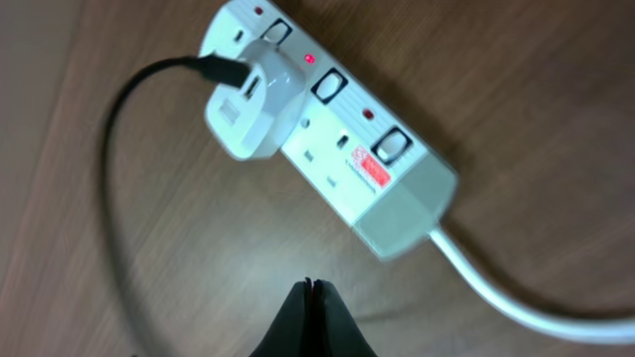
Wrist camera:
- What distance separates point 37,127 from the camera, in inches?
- roughly 16.9 inches
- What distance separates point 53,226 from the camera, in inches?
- roughly 17.6 inches
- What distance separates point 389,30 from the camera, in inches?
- roughly 7.8 inches
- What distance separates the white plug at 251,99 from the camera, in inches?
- roughly 7.1 inches
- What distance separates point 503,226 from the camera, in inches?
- roughly 7.1 inches
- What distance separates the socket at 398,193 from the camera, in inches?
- roughly 7.2 inches
